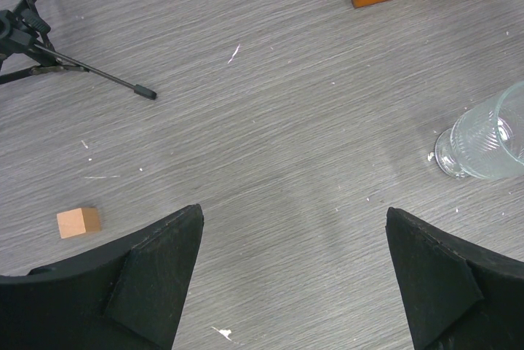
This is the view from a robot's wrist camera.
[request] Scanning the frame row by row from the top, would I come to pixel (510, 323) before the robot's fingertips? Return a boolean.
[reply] False
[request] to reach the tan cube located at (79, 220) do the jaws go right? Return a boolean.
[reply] False
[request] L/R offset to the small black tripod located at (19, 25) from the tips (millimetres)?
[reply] 245 mm to the left
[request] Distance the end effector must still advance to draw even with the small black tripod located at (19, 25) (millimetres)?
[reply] 199 mm
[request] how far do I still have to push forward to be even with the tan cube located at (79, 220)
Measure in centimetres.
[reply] 7.8 cm
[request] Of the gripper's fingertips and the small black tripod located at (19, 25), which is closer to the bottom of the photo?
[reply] The gripper's fingertips
